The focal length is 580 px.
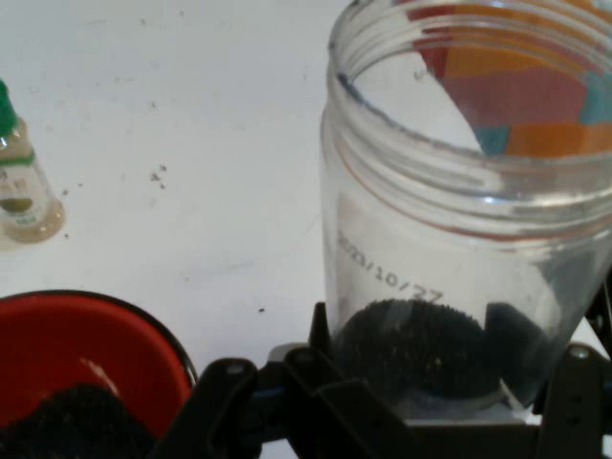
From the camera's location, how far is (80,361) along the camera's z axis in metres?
0.283

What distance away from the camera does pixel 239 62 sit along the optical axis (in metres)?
0.524

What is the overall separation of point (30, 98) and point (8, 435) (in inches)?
12.76

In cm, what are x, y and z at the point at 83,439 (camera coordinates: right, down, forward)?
(-10.0, 9.5, 26.4)

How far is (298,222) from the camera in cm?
38.1

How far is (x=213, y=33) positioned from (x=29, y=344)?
0.379 meters

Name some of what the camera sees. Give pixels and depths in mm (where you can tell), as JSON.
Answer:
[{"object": "jar", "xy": [459, 229]}, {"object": "bottle", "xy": [24, 197], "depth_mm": 354}]

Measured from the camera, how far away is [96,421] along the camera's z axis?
27.2 cm

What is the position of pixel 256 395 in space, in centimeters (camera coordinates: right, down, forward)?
(-1.1, 3.8, 13.2)

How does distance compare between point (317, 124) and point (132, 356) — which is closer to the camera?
point (132, 356)

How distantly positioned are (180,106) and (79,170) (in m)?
0.100

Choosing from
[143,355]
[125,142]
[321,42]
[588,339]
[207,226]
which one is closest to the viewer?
[143,355]

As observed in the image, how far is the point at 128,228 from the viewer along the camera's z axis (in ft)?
1.259

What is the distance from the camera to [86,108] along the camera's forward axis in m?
0.483

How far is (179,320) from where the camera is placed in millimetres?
331

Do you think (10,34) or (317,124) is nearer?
(317,124)

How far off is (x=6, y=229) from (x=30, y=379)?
0.433 ft

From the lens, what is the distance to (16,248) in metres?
0.376
